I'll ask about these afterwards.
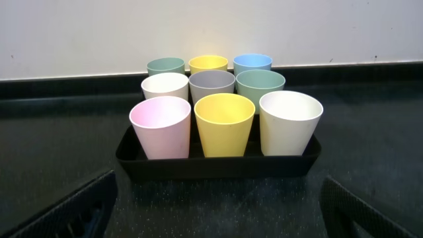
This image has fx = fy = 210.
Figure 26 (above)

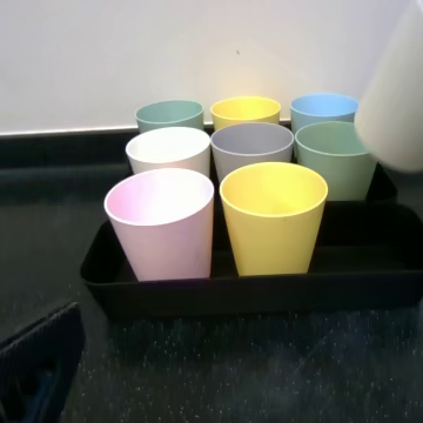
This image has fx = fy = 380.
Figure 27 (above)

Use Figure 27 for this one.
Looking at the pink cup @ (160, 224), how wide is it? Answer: Close to 6.7 centimetres.
